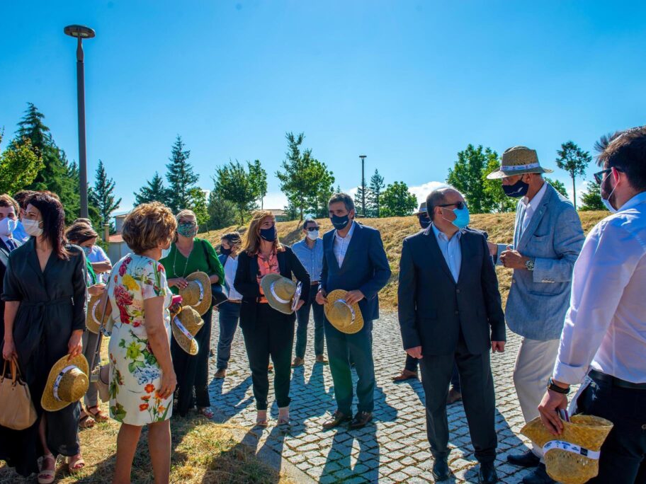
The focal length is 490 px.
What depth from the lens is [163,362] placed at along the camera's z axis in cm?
328

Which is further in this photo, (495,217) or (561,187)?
(561,187)

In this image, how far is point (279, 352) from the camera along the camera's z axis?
203 inches

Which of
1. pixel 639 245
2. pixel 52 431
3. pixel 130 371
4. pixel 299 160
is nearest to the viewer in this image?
pixel 639 245

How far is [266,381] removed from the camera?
5172 mm

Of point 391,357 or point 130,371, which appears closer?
point 130,371

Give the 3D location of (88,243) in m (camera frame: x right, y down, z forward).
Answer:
(-2.60, 0.02, 5.47)

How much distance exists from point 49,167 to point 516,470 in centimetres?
4137

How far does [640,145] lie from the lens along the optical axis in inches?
84.0

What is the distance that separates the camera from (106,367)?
3541 millimetres

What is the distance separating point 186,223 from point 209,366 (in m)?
3.35

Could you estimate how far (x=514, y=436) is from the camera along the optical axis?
4510 millimetres

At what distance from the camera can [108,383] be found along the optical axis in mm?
3472

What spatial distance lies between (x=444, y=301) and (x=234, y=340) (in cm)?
642

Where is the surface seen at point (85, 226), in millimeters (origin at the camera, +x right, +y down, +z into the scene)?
(-2691, -173, 5576)

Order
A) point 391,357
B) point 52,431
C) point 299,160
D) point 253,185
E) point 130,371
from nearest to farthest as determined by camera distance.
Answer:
1. point 130,371
2. point 52,431
3. point 391,357
4. point 299,160
5. point 253,185

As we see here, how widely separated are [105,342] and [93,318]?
5540 millimetres

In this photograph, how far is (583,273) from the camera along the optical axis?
6.89 feet

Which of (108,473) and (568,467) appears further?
(108,473)

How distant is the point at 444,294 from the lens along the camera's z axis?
12.5 ft

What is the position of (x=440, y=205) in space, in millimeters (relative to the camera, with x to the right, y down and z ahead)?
(949, -293, 3889)

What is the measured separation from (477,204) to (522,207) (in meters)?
44.7

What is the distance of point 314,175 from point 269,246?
29394 mm
